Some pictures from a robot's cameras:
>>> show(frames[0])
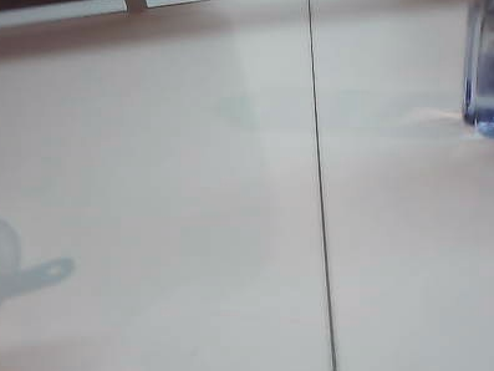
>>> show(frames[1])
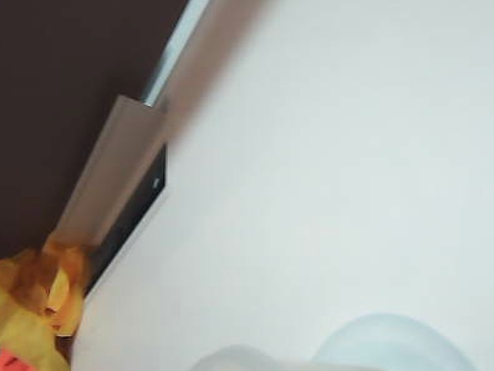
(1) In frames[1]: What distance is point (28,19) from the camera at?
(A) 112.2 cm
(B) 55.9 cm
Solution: (B) 55.9 cm
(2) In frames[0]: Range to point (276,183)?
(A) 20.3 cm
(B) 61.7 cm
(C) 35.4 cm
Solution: (C) 35.4 cm
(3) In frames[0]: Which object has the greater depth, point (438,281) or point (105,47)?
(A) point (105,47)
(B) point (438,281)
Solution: (A) point (105,47)
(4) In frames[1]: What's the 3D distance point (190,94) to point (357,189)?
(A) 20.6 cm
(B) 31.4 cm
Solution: (B) 31.4 cm
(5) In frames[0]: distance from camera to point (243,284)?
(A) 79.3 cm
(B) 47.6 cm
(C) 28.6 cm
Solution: (C) 28.6 cm
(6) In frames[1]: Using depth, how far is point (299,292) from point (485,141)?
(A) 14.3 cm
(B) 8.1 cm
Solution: (A) 14.3 cm
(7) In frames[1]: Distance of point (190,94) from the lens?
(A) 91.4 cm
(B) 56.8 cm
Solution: (B) 56.8 cm
